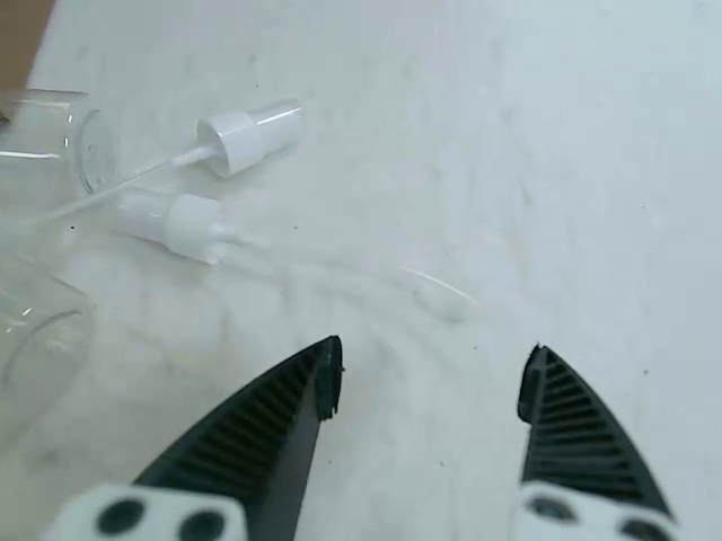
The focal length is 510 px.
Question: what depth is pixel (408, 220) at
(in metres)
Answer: 0.202 m

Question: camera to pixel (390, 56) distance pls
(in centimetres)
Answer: 24.6 cm

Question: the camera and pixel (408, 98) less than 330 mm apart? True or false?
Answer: True

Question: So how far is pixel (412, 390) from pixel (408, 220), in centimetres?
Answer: 6.8 cm

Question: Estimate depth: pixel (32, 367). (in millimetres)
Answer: 162 mm

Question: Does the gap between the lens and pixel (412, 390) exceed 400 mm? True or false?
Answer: False

